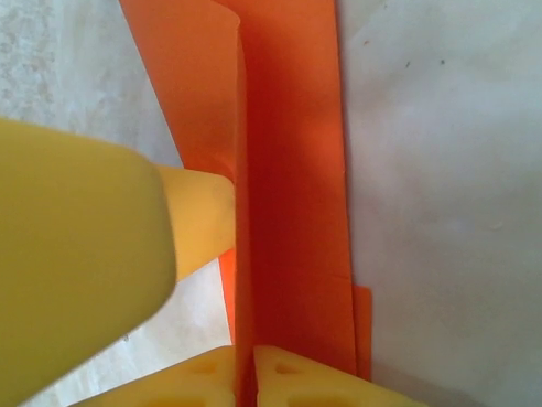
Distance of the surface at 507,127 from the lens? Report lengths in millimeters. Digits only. 64
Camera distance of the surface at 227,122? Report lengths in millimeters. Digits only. 112
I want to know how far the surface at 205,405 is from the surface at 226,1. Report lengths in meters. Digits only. 0.093
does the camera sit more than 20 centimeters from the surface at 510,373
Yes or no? No.
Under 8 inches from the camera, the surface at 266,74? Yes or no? Yes.
